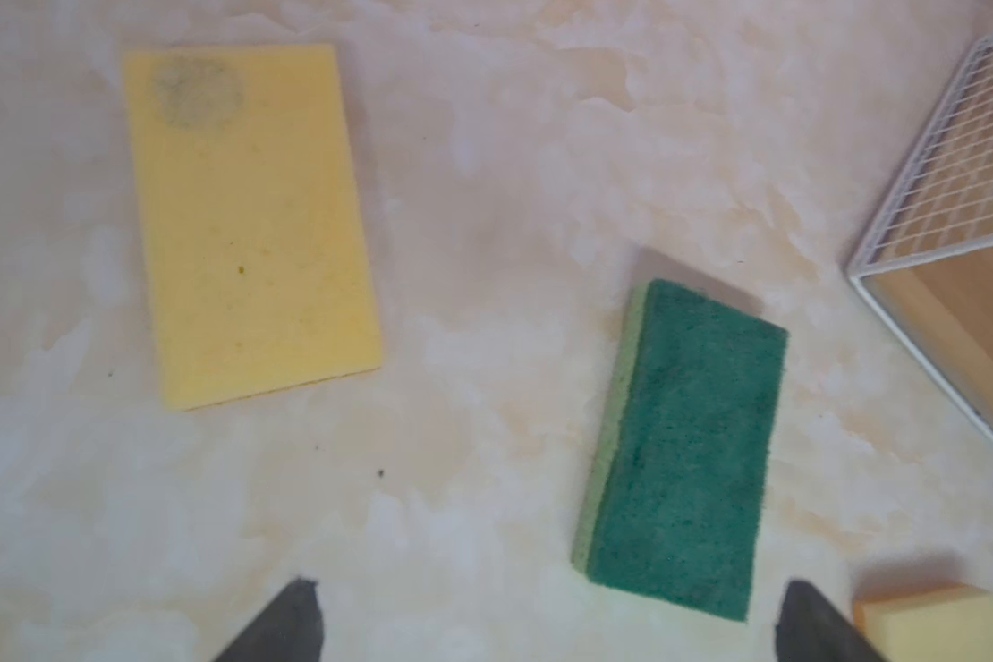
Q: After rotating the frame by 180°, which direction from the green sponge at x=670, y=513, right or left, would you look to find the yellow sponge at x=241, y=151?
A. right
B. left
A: A. right
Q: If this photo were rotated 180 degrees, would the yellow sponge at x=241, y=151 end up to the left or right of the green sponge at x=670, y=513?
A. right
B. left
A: A. right
